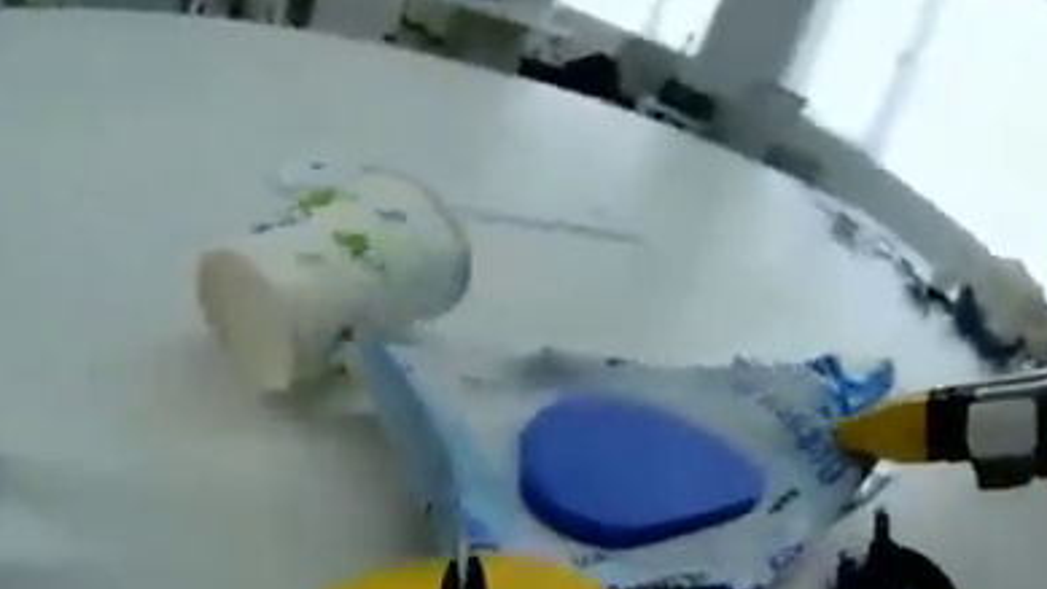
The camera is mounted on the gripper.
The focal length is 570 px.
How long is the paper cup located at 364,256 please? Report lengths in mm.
97 mm.
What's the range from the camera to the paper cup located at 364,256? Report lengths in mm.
184 mm.
